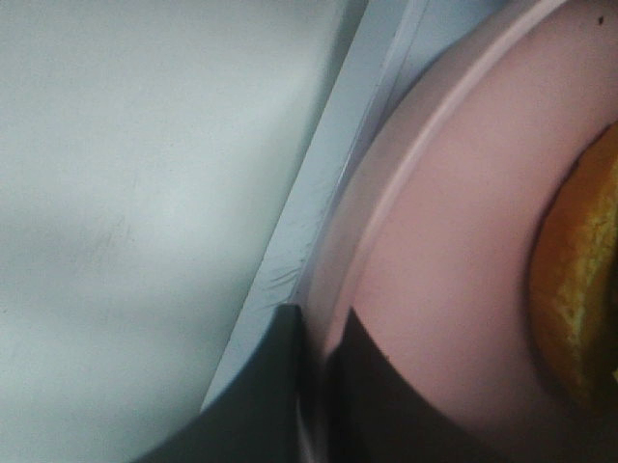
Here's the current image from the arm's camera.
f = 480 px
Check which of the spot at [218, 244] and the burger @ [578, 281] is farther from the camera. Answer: spot at [218, 244]
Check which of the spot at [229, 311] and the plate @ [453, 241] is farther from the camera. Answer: spot at [229, 311]
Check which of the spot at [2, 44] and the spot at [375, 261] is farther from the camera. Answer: spot at [2, 44]
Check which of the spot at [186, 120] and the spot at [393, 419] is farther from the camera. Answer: spot at [186, 120]
